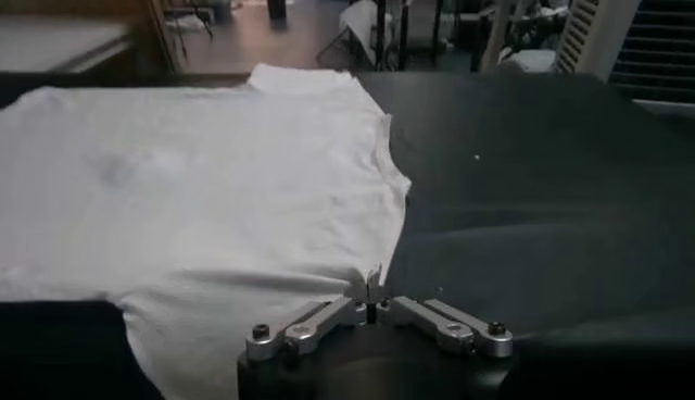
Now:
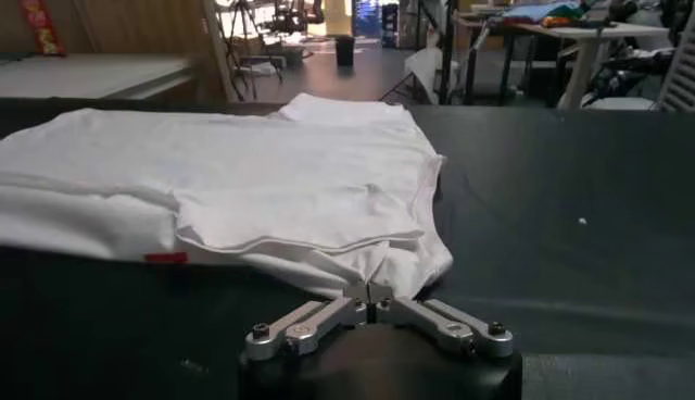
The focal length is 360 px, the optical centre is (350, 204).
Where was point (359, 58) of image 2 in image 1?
[292, 10]
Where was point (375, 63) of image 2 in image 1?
[309, 16]
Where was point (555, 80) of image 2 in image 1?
[479, 35]
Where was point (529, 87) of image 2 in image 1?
[458, 39]
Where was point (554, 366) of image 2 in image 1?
[457, 237]
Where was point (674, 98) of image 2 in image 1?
[568, 55]
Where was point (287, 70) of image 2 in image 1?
[216, 24]
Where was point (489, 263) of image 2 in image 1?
[421, 187]
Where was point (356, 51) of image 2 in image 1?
[288, 2]
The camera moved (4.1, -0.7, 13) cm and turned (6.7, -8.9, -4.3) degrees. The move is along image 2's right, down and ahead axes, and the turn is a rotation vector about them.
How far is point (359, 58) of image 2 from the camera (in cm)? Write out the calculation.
Match in image 1: (292, 10)
Lens distortion: small
Corrected for the turn = (292, 10) rotated by (-6.7, 8.9, 4.3) degrees = (362, 61)
Parallax in x = 362 - 359 = 3 px, too small to triangulate
Depth by eye ~ 527.0 cm
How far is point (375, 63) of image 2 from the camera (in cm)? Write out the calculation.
Match in image 1: (309, 16)
Lens distortion: small
Corrected for the turn = (309, 16) rotated by (-6.7, 8.9, 4.3) degrees = (378, 67)
Parallax in y = 67 - 63 = 4 px, too small to triangulate
Depth by eye ~ 491.4 cm
